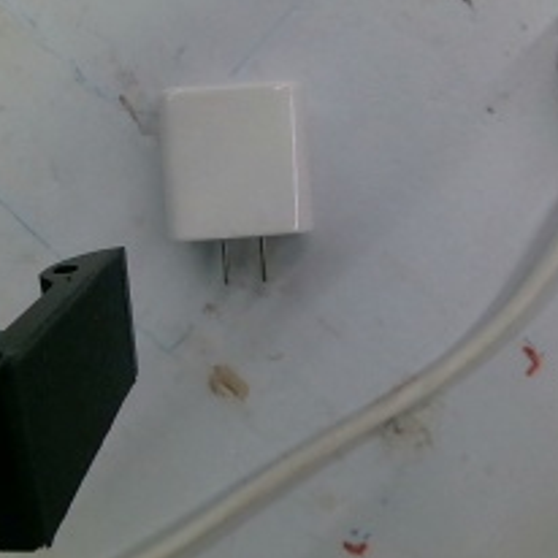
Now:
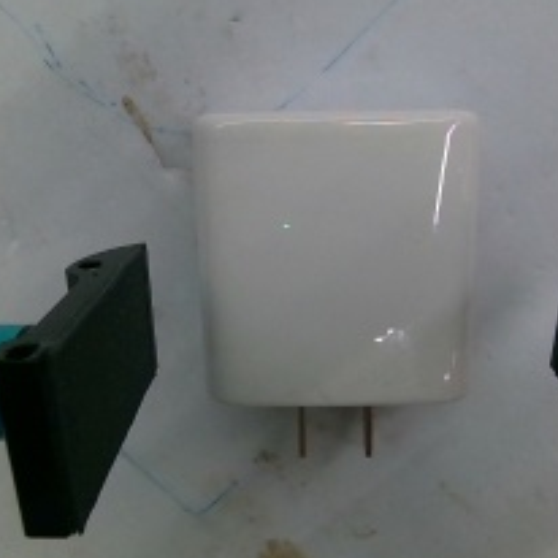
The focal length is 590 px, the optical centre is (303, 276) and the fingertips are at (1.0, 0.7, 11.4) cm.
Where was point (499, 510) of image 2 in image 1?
[357, 335]
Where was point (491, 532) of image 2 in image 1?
[354, 350]
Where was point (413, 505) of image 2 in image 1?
[303, 334]
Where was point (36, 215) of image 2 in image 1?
[69, 165]
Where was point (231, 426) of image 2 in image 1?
[187, 286]
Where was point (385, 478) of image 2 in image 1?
[284, 316]
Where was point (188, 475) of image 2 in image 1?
[161, 323]
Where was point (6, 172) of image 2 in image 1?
[52, 141]
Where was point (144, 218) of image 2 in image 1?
[133, 163]
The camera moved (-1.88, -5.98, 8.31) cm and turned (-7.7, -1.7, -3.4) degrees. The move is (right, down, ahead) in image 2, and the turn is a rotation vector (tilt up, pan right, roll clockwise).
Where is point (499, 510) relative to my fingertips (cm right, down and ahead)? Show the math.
Same point in image 1: (357, 335)
Lens distortion: small
Without the rotation = (357, 335) rotated by (7.7, 1.7, 3.4) degrees = (373, 259)
Shift in y = 259 - 510 = -251 px
Pixels from centre = 259 - 276 = -17 px
Depth = (focal length · move down - pixels from centre · move ahead) / shift = (590 · (-5.98) - (-17) · 8.31) / (-251) = (-3528.2 - (-141.27)) / (-251) = -3386.93 / (-251) = 13.5 cm
Right of the camera = (x - centre x) · depth / focal length = (499 - 303) · 13.5 / 590 = 4.5 cm
Down from the camera = (y - centre y) · depth / focal length = (510 - 276) · 13.5 / 590 = 5.4 cm
From the fingertips = (right, down, depth) - fingertips = (4.5, 5.4, 13.5) - (1.0, 0.7, 11.4) = (3.5, 4.7, 2.1) cm
Between the fingers? no
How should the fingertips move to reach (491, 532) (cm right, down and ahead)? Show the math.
Same point in image 1: (354, 350)
Lens distortion: small
Without the rotation = (354, 350) rotated by (7.7, 1.7, 3.4) degrees = (369, 274)
Shift in y = 274 - 532 = -258 px
Pixels from centre = 274 - 276 = -2 px
Depth = (focal length · move down - pixels from centre · move ahead) / shift = (590 · (-5.98) - (-2) · 8.31) / (-258) = (-3528.2 - (-16.62)) / (-258) = -3511.58 / (-258) = 13.6 cm
Right of the camera = (x - centre x) · depth / focal length = (491 - 303) · 13.6 / 590 = 4.3 cm
Down from the camera = (y - centre y) · depth / focal length = (532 - 276) · 13.6 / 590 = 5.9 cm
From the fingertips = (right, down, depth) - fingertips = (4.3, 5.9, 13.6) - (1.0, 0.7, 11.4) = (3.3, 5.2, 2.2) cm
Between the fingers? no
